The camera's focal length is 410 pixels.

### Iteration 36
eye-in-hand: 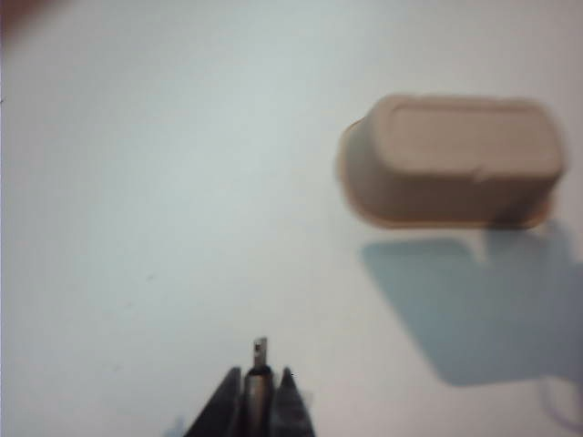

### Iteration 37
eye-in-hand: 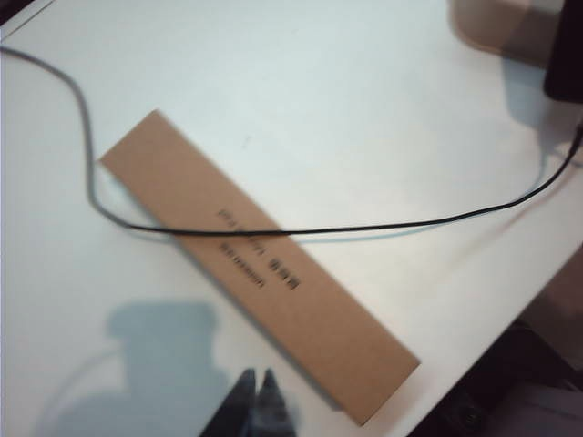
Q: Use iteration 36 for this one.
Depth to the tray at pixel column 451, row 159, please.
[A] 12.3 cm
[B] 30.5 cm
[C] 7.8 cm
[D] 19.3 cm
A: [B] 30.5 cm
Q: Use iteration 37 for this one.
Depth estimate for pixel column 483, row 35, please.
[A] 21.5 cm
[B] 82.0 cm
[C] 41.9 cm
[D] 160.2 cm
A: [C] 41.9 cm
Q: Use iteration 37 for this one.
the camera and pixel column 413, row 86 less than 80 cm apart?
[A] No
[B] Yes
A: [B] Yes
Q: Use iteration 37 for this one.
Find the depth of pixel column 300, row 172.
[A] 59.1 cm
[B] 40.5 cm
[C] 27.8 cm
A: [B] 40.5 cm
